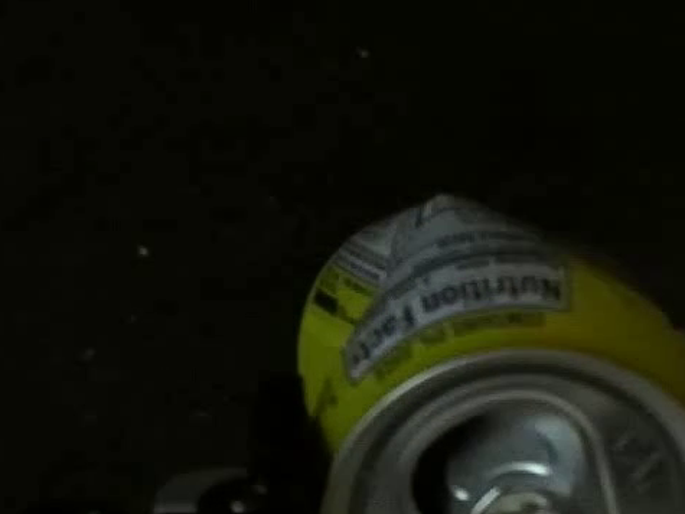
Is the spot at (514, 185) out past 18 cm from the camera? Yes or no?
Yes.
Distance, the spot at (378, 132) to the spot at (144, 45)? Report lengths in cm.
6.4 cm.
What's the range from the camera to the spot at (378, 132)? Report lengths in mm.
280 mm.
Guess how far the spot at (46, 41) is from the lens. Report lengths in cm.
26.5 cm.
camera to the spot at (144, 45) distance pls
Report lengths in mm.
269 mm.
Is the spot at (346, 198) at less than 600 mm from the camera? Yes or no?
Yes.
